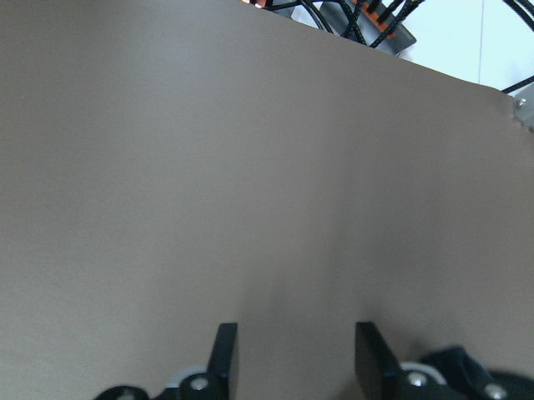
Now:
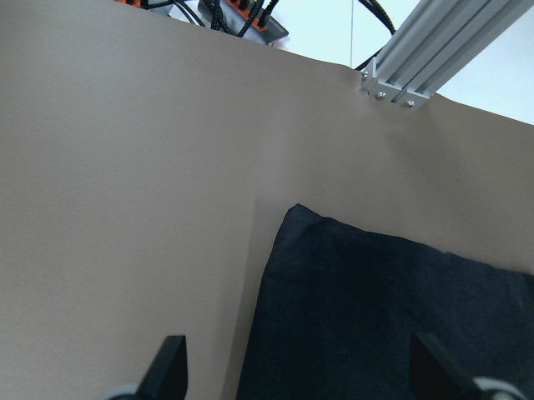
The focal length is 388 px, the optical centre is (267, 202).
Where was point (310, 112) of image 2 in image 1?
[455, 143]
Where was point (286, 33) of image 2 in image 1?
[414, 41]
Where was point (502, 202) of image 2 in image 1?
out of view
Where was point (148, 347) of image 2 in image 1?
out of view
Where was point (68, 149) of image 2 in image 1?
[196, 176]
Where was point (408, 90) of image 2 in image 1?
out of view
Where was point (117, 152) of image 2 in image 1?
[247, 182]
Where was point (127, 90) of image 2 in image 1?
[258, 110]
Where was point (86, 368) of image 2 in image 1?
out of view
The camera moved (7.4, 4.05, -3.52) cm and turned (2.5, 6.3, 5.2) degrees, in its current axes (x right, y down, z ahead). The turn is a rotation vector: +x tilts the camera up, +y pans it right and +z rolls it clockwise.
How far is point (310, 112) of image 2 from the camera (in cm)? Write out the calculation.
Same point in image 1: (455, 143)
Lens distortion: small
With the camera's turn undone = (455, 143) rotated by (-2.5, -6.3, -5.2) degrees = (399, 148)
Shift in x = 399 - 310 = 89 px
Pixels from centre = 399 - 267 = 132 px
Depth = (focal length · move right - pixels from centre · move ahead) / shift = (388 · 7.4 - 132 · (-3.52)) / 89 = (2871.2 - (-464.64)) / 89 = 3335.84 / 89 = 37.5 cm
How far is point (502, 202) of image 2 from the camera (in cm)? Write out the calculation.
Same point in image 1: out of view, so can't triangulate
Depth by eye ≈ 40.3 cm
